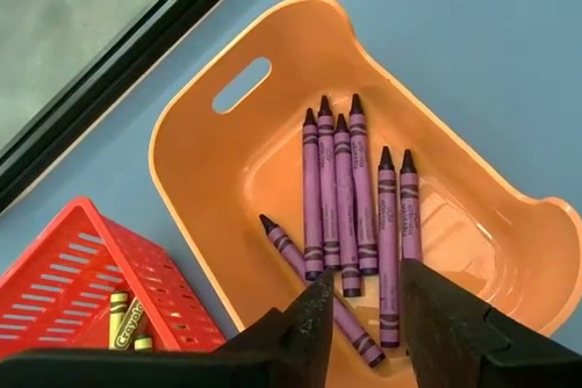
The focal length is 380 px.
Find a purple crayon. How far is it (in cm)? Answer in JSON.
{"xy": [359, 146], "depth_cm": 18.4}
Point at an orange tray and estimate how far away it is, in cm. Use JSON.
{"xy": [503, 238], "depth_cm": 15.8}
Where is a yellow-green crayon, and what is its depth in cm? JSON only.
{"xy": [119, 297], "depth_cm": 21.0}
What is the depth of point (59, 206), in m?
0.258
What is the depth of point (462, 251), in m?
0.166
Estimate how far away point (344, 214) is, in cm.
18.0
